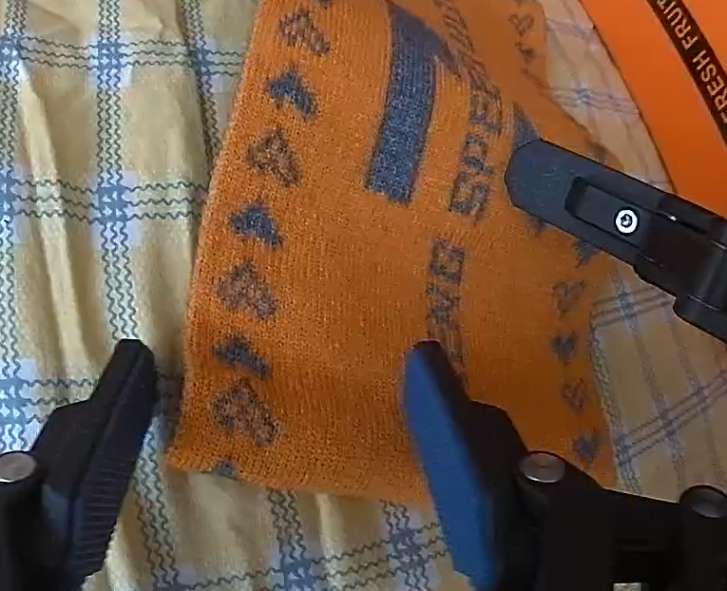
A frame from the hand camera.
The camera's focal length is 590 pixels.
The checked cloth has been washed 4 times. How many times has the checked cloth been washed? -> 4 times
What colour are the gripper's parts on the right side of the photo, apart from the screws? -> They are mostly black.
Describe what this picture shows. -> An orange knitted item with dark hearts and lettering lies on a yellow and blue checked cloth, with black gripper parts in front of it and part of an orange object in the top right corner.
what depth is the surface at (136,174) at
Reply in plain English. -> Estimated at 5.4 in.
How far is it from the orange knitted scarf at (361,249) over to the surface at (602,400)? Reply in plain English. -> Roughly 4.0 in in a straight line.
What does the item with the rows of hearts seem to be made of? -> It seems to be made of knitted yarn.
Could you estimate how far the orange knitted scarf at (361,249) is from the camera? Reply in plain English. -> 5.8 in from the camera.
